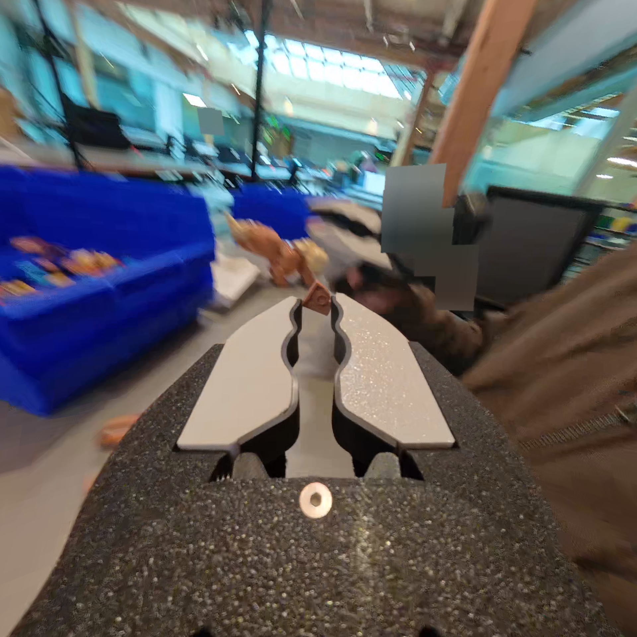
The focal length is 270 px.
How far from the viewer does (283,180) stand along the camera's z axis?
461.4 cm

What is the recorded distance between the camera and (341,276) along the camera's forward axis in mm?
296

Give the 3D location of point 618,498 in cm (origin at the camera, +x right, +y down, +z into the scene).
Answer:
(15.7, 9.4, 14.0)

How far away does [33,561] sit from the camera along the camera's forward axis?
0.14 meters

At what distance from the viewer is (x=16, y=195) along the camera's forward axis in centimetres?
34.9

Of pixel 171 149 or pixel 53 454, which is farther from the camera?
pixel 171 149

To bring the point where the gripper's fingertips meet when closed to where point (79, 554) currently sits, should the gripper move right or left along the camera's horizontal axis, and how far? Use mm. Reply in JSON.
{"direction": "left", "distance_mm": 41}

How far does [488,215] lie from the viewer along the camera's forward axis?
0.810 feet

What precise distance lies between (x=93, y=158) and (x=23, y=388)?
251.5 centimetres

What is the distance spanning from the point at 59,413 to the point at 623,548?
360mm

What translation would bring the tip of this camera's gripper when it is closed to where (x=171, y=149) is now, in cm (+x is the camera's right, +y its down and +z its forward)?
(-249.7, -285.9, 438.2)

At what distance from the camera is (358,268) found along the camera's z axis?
275 mm

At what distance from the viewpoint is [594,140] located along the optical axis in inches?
105.15

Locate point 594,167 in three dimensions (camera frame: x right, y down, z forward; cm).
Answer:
(220.2, -121.0, 213.6)

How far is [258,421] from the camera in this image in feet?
0.22

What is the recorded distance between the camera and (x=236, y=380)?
80mm

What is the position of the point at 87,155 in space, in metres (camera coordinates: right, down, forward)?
(-1.661, -1.168, 1.919)

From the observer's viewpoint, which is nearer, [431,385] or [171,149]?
[431,385]

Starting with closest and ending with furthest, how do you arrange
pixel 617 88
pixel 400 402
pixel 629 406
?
1. pixel 400 402
2. pixel 629 406
3. pixel 617 88

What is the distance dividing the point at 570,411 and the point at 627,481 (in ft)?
0.18

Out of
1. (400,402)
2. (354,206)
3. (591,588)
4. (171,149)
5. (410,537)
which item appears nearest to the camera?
(410,537)

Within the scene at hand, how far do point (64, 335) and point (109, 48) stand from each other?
25.880ft

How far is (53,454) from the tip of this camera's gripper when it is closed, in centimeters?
21.7

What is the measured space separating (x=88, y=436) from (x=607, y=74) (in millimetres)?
5635

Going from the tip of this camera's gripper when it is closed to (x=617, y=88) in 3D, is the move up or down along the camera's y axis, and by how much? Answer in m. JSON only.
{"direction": "up", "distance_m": 2.697}

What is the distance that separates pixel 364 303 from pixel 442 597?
0.897 feet

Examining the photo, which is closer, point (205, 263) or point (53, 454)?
point (53, 454)
